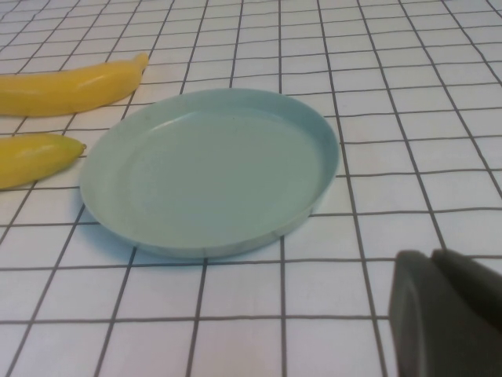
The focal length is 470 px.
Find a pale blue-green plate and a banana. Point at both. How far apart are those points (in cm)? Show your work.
Pale blue-green plate: pixel (209, 173), depth ≈ 37.0 cm
Banana: pixel (82, 89), depth ≈ 44.6 cm
Difference in the image plane ≈ 14.8 cm
Depth difference = 44.6 − 37.0 = 7.6 cm
Distance = √(difference in the image plane² + depth difference²) = √(14.8² + 7.6²) = 16.6 cm
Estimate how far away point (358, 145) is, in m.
0.384
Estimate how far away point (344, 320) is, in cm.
26.3
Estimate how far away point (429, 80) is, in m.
0.451
